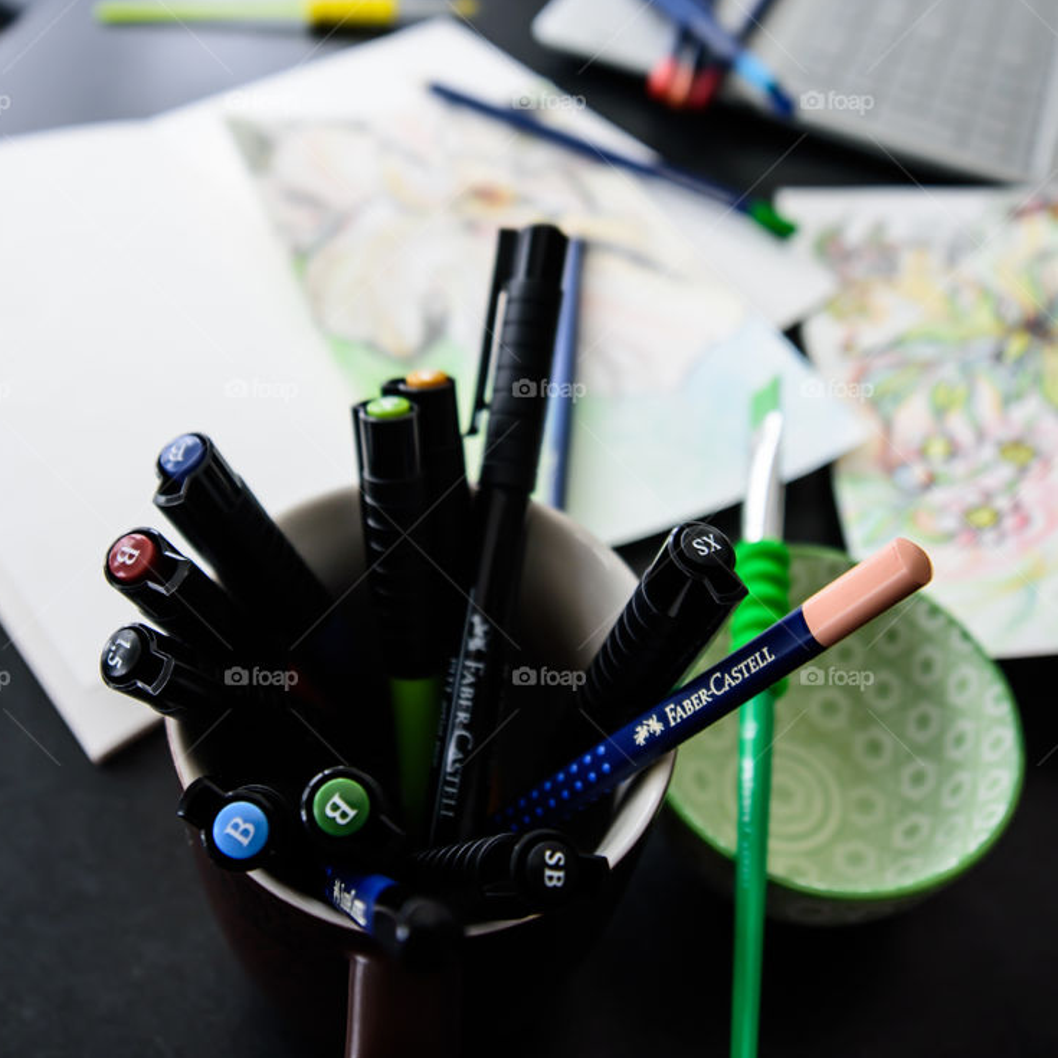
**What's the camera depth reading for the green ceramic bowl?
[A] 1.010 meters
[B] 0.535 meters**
B

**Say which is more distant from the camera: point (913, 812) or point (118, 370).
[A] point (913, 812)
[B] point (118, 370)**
B

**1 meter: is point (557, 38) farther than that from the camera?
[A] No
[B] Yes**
A

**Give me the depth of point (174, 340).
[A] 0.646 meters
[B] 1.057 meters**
A

